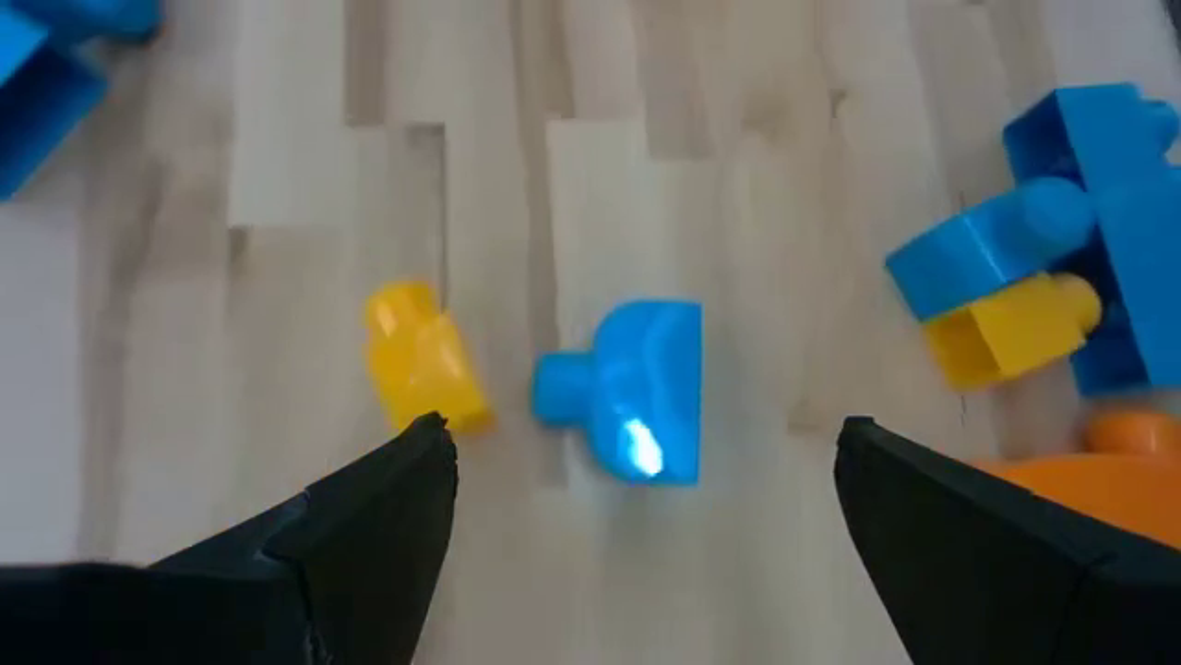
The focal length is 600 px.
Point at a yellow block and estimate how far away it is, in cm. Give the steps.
Location: (1023, 326)
Endpoints: (1000, 290), (1034, 368)
Size in the image = √((1034 − 1000)² + (368 − 290)²) = 85 px
Real size ≈ 3.1 cm
Distance = focal length × real size ÷ size in the image = 600 × 3.1 ÷ 85 = 21.9 cm
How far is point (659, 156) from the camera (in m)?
0.261
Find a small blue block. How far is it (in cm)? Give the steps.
Location: (620, 390)
Endpoints: (534, 393), (700, 393)
Size in the image = 700 − 534 = 166 px
Real size ≈ 5.8 cm
Distance = focal length × real size ÷ size in the image = 600 × 5.8 ÷ 166 = 21.0 cm
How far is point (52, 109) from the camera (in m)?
0.236
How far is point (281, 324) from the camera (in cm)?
23.2
